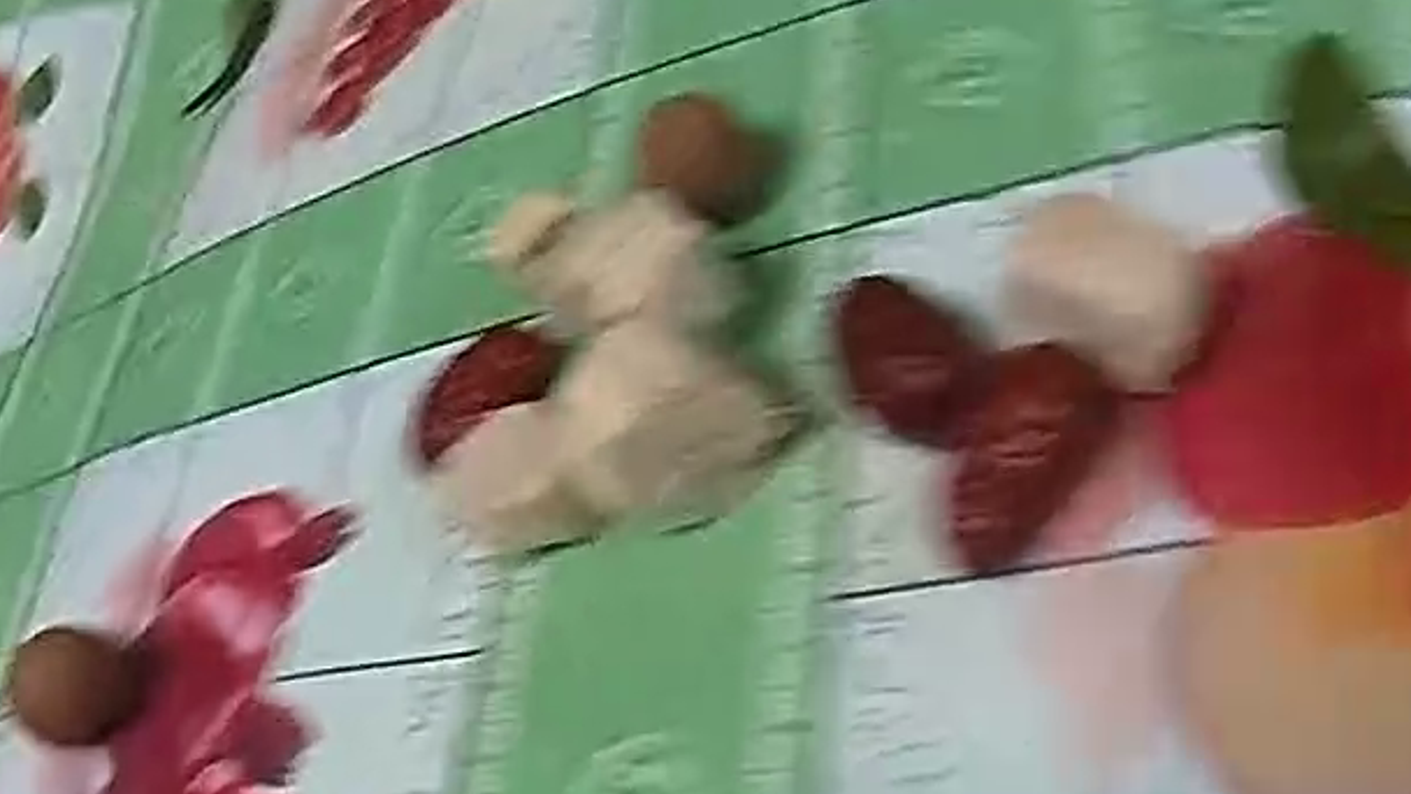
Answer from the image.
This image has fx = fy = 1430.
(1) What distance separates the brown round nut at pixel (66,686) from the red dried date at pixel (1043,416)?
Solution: Around 7.3 in.
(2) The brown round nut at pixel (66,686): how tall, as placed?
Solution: Around 0.8 in.
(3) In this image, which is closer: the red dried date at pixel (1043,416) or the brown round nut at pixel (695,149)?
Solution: The red dried date.
